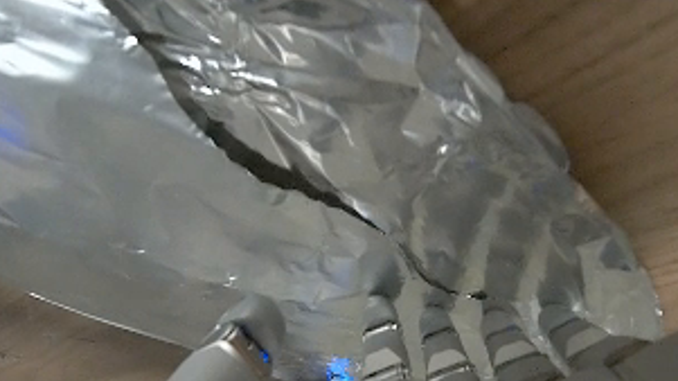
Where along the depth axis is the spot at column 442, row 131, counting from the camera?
12.3 centimetres
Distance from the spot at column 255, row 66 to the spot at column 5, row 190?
11.5 centimetres
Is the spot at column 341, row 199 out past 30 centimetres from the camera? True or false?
false
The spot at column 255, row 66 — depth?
12.6 centimetres
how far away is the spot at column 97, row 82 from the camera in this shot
14.2 centimetres
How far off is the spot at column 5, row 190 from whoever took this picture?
18.7 centimetres
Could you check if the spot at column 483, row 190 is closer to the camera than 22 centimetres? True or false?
true
